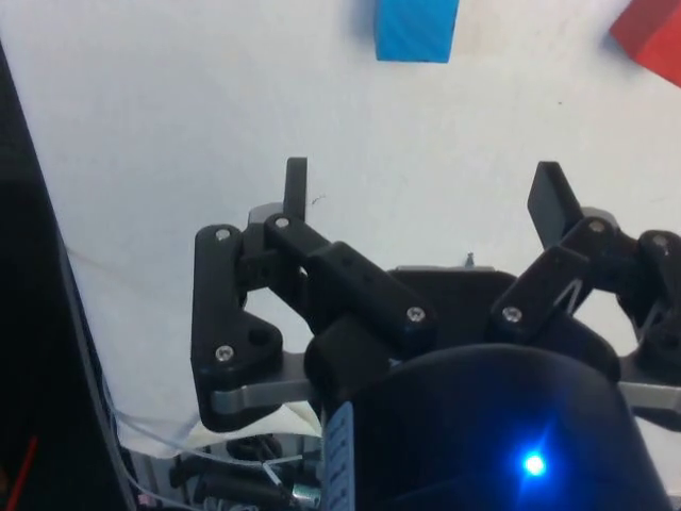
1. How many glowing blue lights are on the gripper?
There is one glowing blue light.
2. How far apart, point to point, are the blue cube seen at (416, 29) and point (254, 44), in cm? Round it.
They're about 13 centimeters apart.
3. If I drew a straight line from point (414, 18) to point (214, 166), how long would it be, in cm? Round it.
Roughly 22 centimeters.
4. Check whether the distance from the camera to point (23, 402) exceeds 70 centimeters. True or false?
true
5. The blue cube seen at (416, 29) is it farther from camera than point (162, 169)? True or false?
false
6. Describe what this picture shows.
A black robot gripper is held over a white surface, with colored blocks near the top edge and some cables and equipment at the lower left.
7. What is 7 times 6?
42
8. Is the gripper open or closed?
Open
